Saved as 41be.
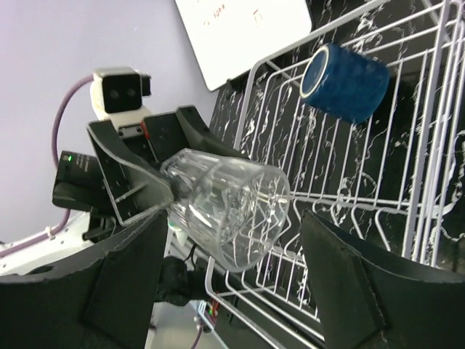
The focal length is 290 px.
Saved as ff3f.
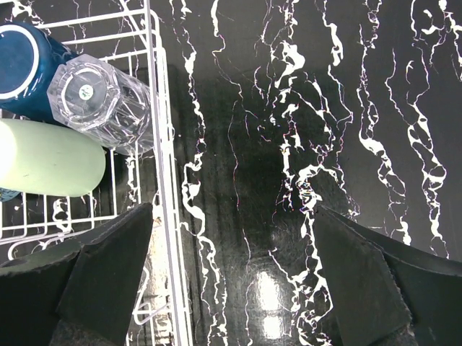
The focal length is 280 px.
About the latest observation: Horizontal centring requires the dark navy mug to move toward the right.
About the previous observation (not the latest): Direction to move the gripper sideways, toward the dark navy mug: right.
